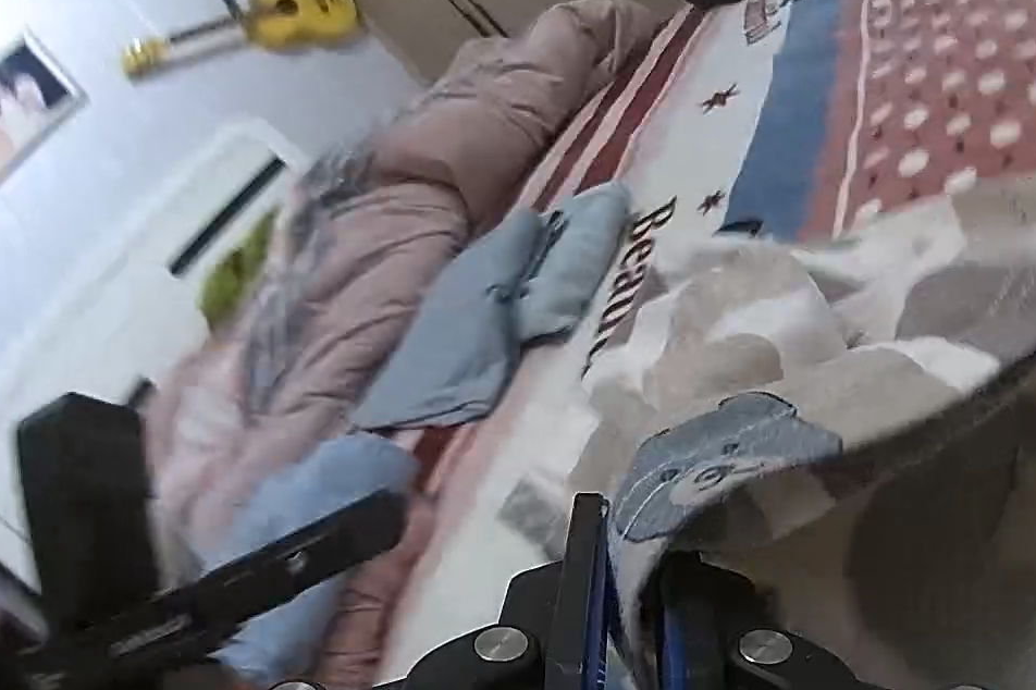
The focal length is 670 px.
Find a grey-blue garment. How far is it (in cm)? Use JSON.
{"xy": [448, 371], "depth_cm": 57.1}
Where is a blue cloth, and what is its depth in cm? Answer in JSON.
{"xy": [581, 234], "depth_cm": 56.4}
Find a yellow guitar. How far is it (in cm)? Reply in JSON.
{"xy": [297, 8], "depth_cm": 203.6}
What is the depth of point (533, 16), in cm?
211.4
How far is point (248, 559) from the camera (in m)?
0.176
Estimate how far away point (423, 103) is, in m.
1.064
